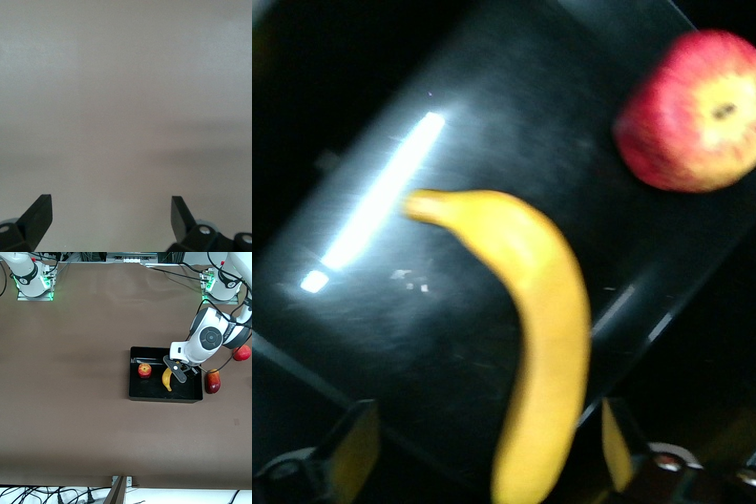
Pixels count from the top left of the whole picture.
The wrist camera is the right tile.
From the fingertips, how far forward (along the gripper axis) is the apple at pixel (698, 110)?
approx. 0.6 inches

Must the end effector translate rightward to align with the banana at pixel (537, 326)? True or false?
true

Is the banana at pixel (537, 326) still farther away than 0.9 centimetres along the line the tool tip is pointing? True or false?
true

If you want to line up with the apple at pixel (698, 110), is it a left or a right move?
right

